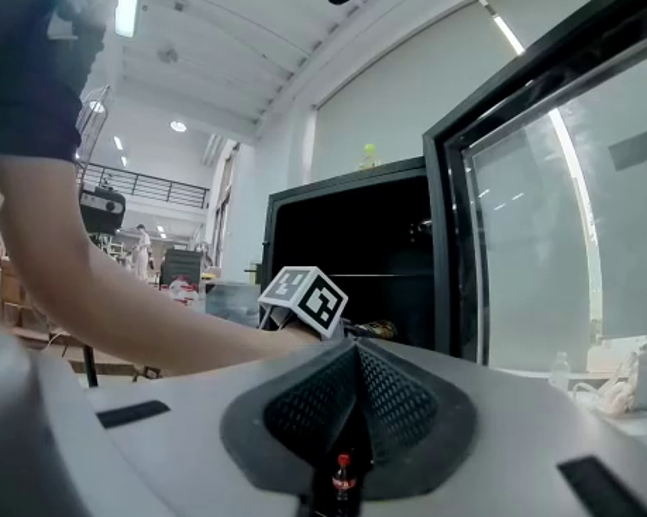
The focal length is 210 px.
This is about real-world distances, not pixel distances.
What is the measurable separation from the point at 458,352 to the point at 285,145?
2327mm

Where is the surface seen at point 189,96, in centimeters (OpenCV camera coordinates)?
(-195.4, -215.7, 226.5)

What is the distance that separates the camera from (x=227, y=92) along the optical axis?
226.1 centimetres

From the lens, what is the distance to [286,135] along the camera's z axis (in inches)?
81.56

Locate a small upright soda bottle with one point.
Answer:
(344, 483)

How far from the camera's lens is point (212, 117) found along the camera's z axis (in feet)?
8.31

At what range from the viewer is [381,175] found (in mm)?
324

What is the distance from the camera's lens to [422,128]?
1.02 metres

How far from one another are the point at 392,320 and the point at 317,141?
6.420 ft

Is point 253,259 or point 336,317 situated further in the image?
point 253,259

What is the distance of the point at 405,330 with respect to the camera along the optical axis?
577mm

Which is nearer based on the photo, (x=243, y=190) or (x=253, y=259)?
(x=253, y=259)

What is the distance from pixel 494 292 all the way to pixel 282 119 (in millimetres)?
2847

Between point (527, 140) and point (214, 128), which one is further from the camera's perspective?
point (214, 128)

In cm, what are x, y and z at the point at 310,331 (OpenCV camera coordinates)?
(-1.7, 8.9, 25.6)

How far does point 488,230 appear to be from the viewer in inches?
7.16

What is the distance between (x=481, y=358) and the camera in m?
0.19
